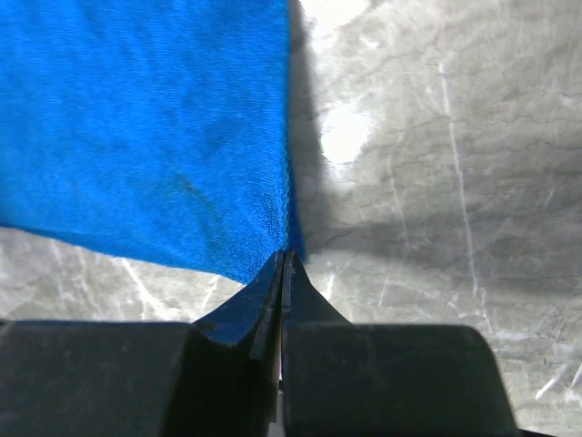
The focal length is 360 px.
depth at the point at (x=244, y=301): 0.092 metres
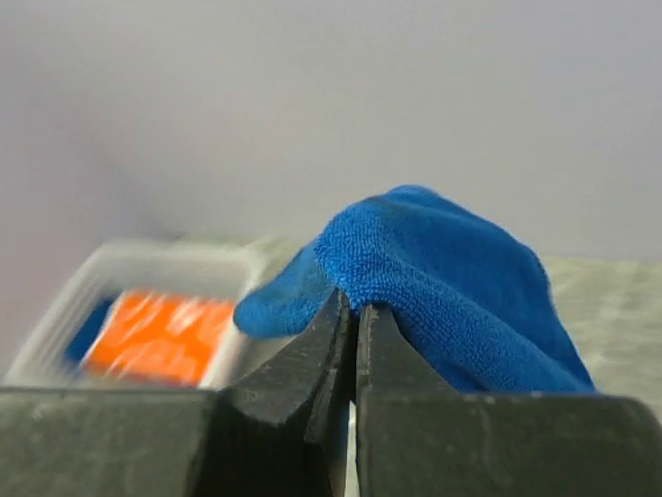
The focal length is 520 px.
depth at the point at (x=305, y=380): 0.082 metres
